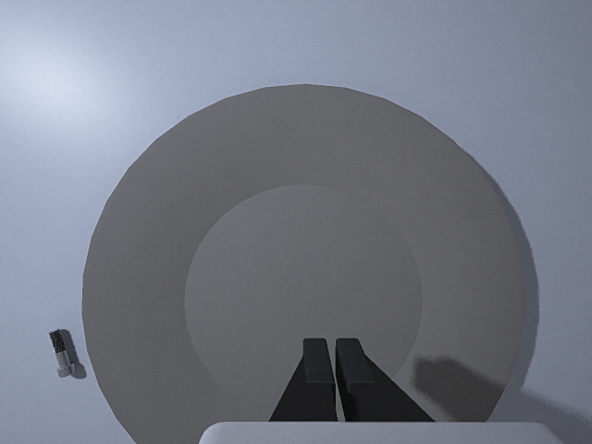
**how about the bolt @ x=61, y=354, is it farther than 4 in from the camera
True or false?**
true

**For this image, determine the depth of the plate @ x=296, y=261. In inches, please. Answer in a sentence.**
The plate @ x=296, y=261 sits 8.1 in from the camera.

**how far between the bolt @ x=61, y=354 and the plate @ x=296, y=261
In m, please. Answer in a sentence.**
Measured point to point, the bolt @ x=61, y=354 and the plate @ x=296, y=261 are 0.155 m apart.

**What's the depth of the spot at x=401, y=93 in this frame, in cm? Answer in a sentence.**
The spot at x=401, y=93 is at a depth of 20.2 cm.

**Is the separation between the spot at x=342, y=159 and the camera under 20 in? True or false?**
true

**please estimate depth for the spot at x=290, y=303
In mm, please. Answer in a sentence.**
In camera coordinates, the spot at x=290, y=303 has a depth of 208 mm.

